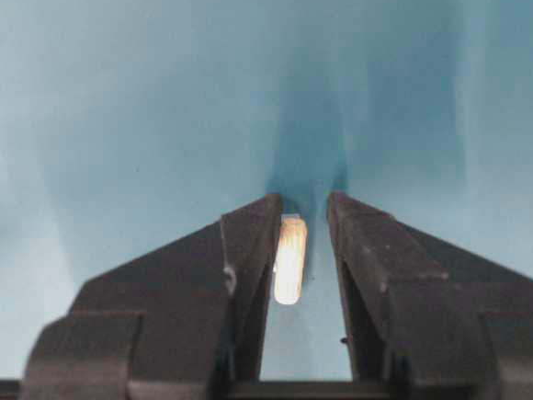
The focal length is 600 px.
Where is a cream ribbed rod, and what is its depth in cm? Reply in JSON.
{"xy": [289, 258], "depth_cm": 15.6}
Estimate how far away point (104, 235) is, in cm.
16.8
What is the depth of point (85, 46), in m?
0.152
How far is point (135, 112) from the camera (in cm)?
15.7
